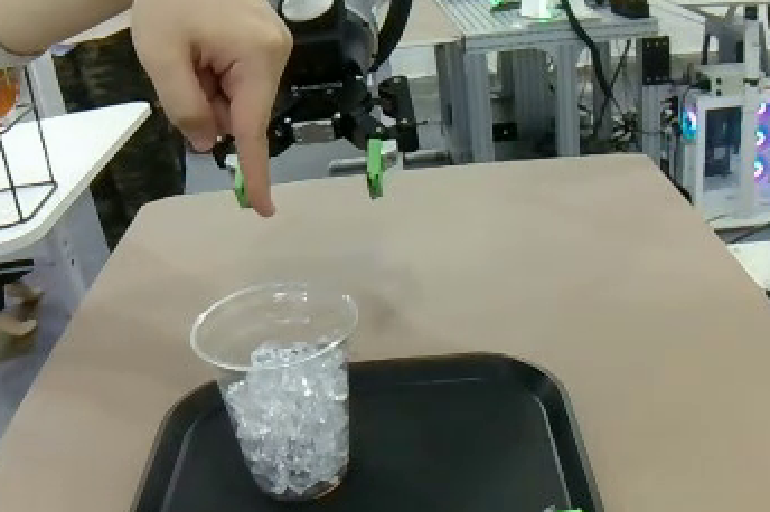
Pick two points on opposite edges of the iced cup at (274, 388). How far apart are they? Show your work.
True size ≈ 12.5 cm
Edges: (274, 285), (274, 497)
Size in pixels = 497 - 285 = 212 px
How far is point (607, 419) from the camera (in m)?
0.491
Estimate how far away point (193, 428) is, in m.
0.544
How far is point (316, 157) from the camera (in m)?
3.565
